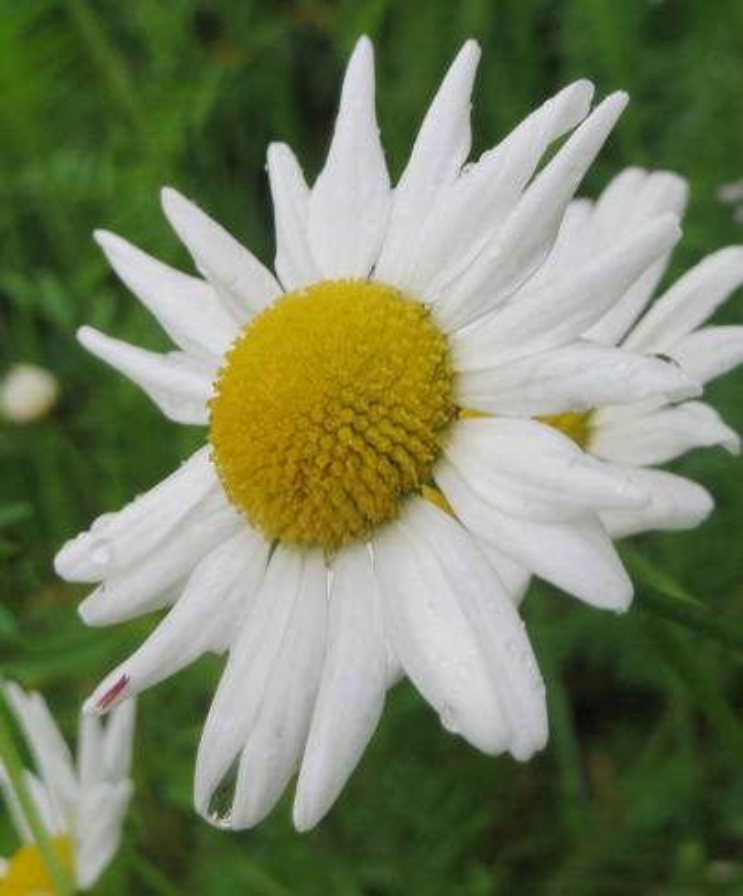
At what distance from the camera does the point at (540, 390) appear? Answer in centimeters. A rough figure will do.
approximately 12 cm
Find the depth of the water droplet seen at (224, 800). Answer in centimeters. A rough figure will do.
approximately 13 cm
Tell me the distance from the viewpoint to the daisy flower seen at (370, 445). Answer in centimeters. A rough figure will do.
approximately 13 cm
Distance of the daisy flower seen at (370, 445) relative to the water droplet seen at (224, 800)? Answer in centimeters. A rough figure will do.
approximately 2 cm
Not the pixel distance, the real one: how far is the point at (258, 337) from the long white petal seen at (343, 688)? Answer in centimeters. A rough figure will do.
approximately 2 cm
Is the long white petal seen at (343, 688) out past 23 cm from the camera? (Y/N)
N
Find the distance between the point at (540, 390) and the point at (359, 699). Answer in centimeters. A rough figure will do.
approximately 2 cm
